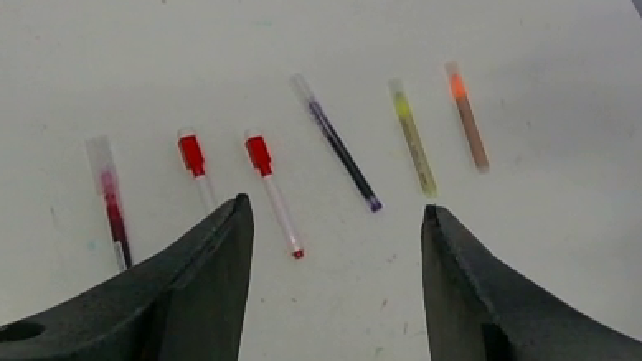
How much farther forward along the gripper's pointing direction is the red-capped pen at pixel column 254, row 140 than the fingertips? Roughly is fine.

26cm

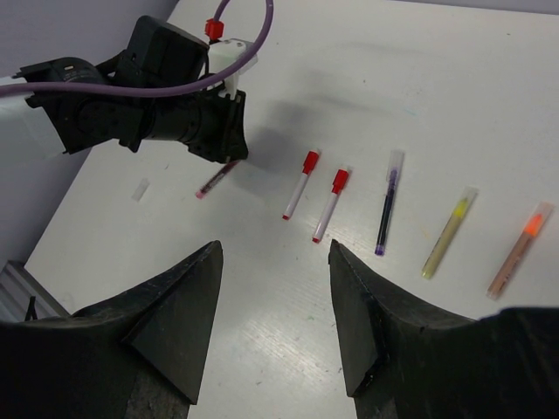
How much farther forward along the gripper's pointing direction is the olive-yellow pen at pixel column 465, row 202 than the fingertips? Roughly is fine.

18cm

